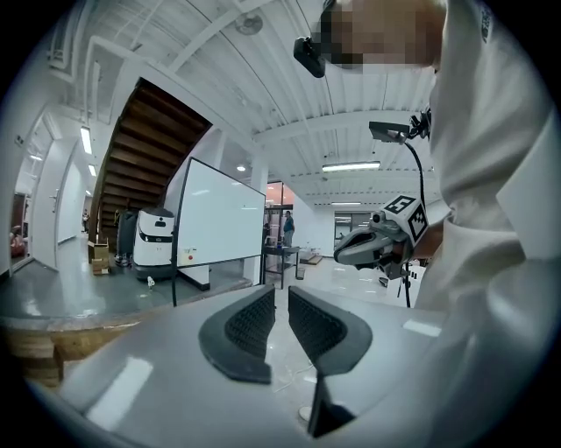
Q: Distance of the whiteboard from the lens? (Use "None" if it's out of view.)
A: Roughly 1.28 m.
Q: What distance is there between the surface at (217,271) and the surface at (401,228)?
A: Roughly 2.99 m.
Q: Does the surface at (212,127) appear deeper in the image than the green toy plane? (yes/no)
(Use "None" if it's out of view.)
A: None
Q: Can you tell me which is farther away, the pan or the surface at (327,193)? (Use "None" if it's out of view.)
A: None
